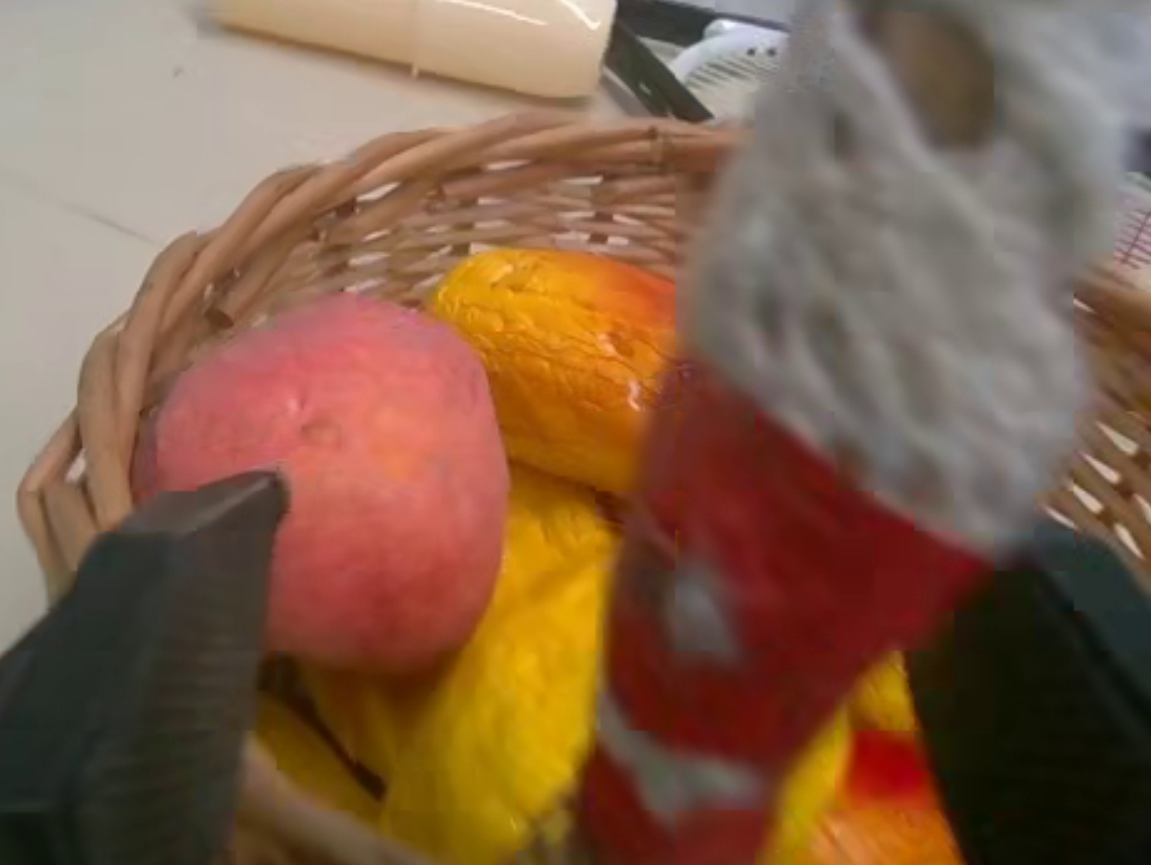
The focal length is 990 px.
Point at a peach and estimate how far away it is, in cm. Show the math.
Location: (352, 395)
Edges: (232, 341), (478, 619)
Size in the image = √((478 − 232)² + (619 − 341)²) = 371 px
True size ≈ 5.8 cm
Distance from the camera = focal length × true size ÷ size in the image = 990 × 5.8 ÷ 371 = 15.5 cm
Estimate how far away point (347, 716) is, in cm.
17.1
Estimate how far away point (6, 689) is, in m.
0.06
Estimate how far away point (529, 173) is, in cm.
23.5
